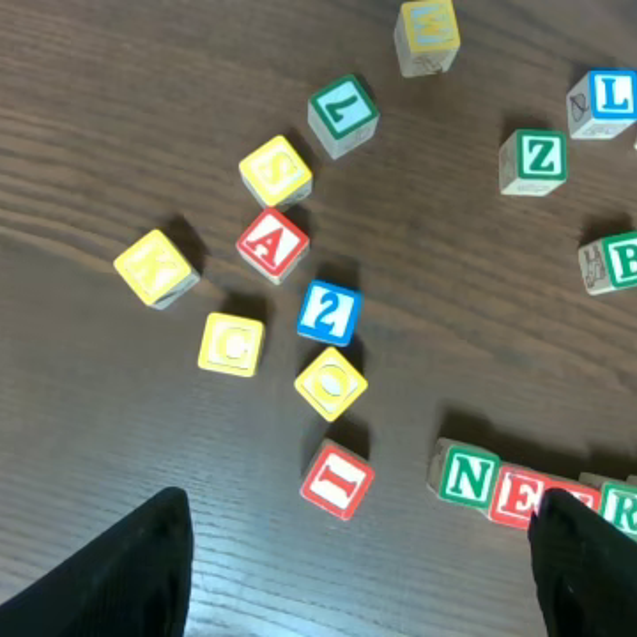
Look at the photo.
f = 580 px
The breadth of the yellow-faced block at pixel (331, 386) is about 30 mm.
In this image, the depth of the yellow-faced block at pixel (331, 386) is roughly 308 mm.
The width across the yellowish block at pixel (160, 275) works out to 30 mm.
